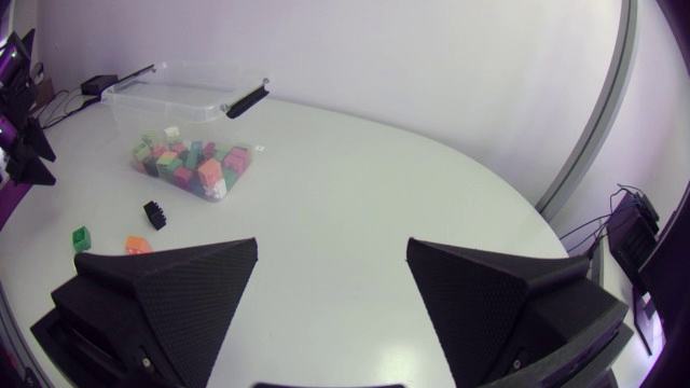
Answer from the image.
Range to the spot at (x=429, y=236) in cm? Format: JSON
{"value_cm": 39.3}
Estimate how far from the lens the spot at (x=194, y=116) is. Answer in cm. Format: JSON
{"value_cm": 23.6}
The black brick at (x=156, y=213) — depth in cm? Format: JSON
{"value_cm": 28.8}
Tell me how far into the scene the spot at (x=454, y=296) sits, measured from the camera. Answer in cm. Format: JSON
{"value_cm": 6.5}
How do the spot at (x=388, y=319) and the spot at (x=223, y=55) compare, which is closer to the camera? Format: JSON
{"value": "spot at (x=388, y=319)"}
i need the depth for the spot at (x=496, y=149)
Answer in cm. Format: JSON
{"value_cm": 68.4}
the spot at (x=536, y=182) further than 52 cm from cam
Format: JSON
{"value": true}
Using depth, how far is the black brick at (x=156, y=213) from the spot at (x=536, y=182) in cm? Format: JSON
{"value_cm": 112.4}
